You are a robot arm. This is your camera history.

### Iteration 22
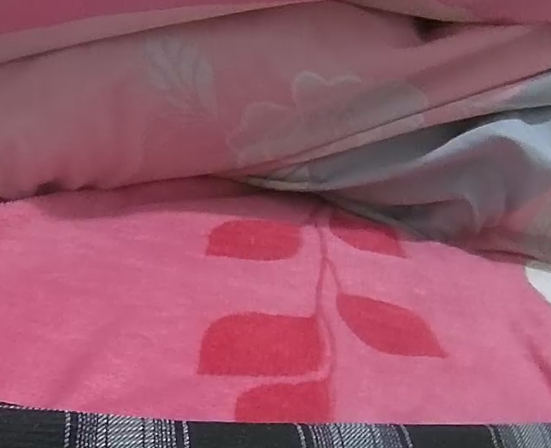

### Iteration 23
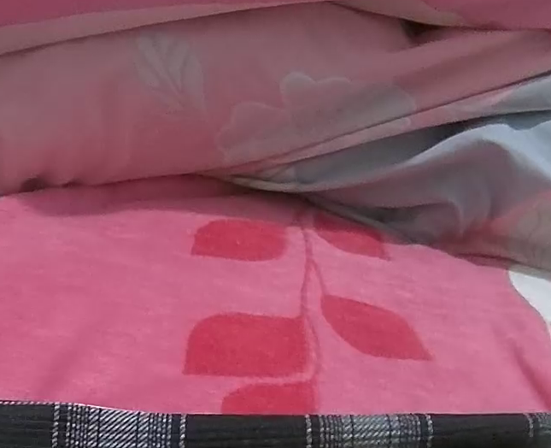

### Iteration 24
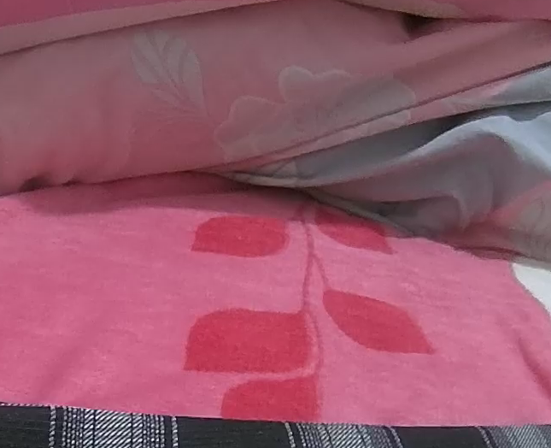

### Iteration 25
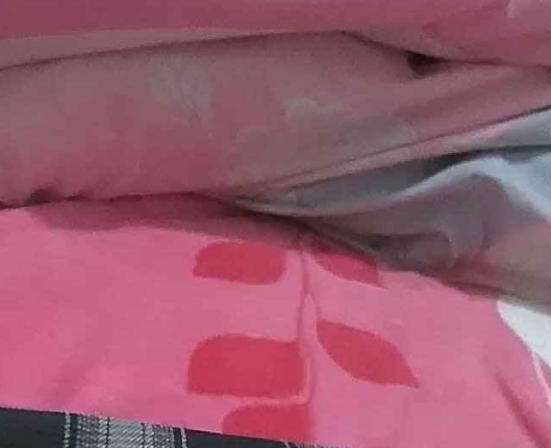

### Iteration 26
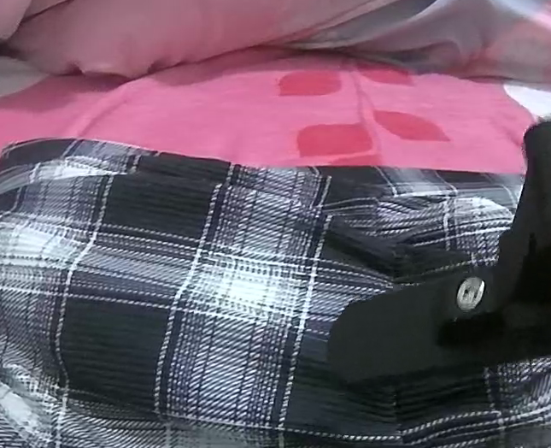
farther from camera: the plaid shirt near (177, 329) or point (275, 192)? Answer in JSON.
{"value": "point (275, 192)"}
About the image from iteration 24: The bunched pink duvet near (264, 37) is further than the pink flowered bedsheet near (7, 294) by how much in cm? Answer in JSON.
{"value_cm": 8.4}
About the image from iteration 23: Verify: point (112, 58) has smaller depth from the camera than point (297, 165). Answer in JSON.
{"value": true}
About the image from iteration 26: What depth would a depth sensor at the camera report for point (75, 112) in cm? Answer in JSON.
{"value_cm": 39.2}
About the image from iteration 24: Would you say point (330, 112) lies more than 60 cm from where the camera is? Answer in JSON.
{"value": false}
